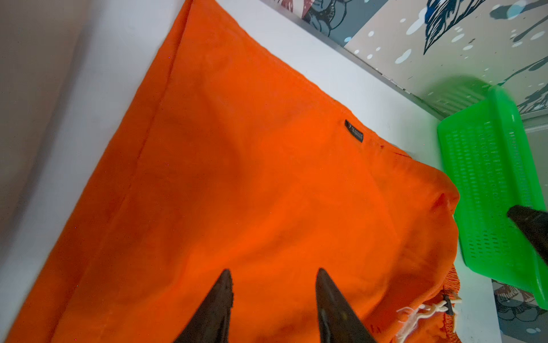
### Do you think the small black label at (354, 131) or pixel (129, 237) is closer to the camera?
pixel (129, 237)

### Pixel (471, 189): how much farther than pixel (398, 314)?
about 6.3 in

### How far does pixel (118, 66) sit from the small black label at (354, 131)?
about 9.8 in

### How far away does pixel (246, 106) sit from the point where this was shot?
about 6.8 in

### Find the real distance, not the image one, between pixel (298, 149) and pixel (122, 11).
about 6.8 in

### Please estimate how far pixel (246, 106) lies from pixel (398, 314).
about 10.5 in

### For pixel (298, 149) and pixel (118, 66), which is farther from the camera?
pixel (298, 149)

